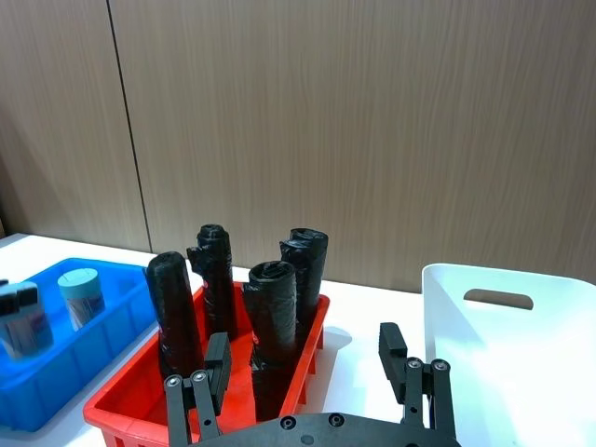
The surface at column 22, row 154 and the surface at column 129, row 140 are 28.2 cm apart.
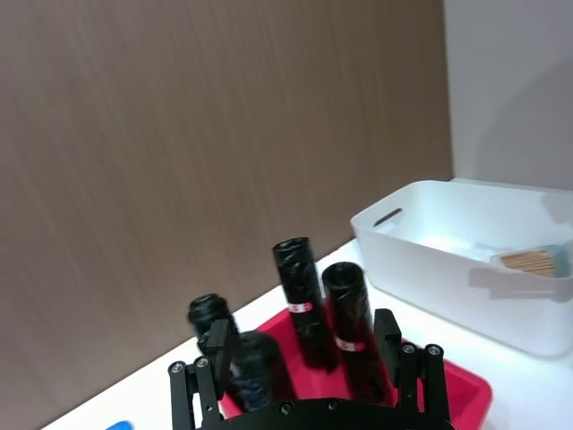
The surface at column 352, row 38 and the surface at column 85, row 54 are 43.2 cm apart.
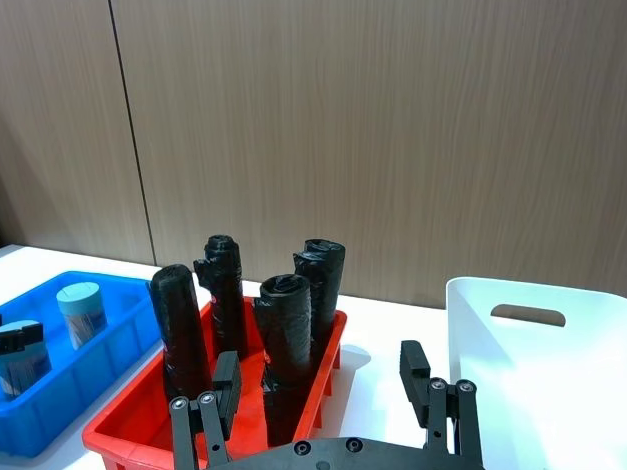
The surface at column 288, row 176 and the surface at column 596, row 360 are 45.5 cm apart.
